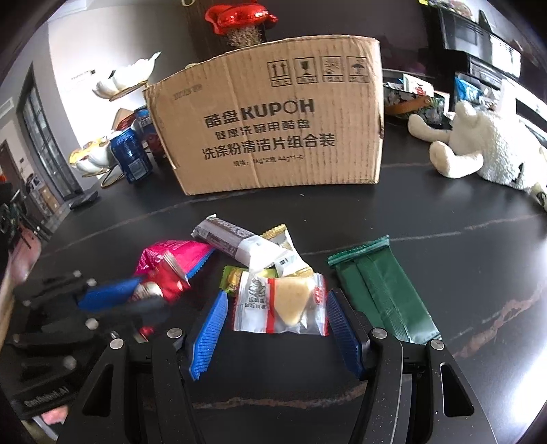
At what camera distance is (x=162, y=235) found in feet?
0.723

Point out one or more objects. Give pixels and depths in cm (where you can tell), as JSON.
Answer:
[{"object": "pink packet", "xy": [176, 253]}, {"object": "yellow cake", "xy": [288, 300], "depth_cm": 12.9}, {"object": "grey bar", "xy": [226, 235], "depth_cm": 17.1}, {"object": "green packet", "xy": [379, 293], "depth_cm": 12.1}, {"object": "cardboard box", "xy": [274, 129], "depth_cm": 17.5}, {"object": "white plush toy", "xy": [485, 150]}]

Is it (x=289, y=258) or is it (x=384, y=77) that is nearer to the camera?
(x=289, y=258)

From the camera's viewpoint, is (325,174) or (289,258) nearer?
(289,258)

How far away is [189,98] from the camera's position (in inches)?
6.13

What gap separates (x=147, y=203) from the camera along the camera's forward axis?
28.2 centimetres

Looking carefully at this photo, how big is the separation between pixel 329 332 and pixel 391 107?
0.417 m

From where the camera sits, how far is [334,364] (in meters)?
0.107

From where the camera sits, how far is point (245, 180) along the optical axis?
0.735 ft

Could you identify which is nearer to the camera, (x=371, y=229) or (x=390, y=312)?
(x=390, y=312)

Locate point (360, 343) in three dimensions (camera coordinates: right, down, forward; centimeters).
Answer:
(3.2, 4.2, 7.0)

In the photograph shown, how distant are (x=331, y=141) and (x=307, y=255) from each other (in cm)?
10.5

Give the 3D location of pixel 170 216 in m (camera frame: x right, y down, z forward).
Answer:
(-0.135, -0.023, 0.242)

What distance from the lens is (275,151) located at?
0.631 ft

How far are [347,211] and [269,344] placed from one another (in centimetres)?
13.6

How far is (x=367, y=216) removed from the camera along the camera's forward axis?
18.2 cm

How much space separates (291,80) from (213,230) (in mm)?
147

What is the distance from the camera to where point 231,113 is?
0.545 ft
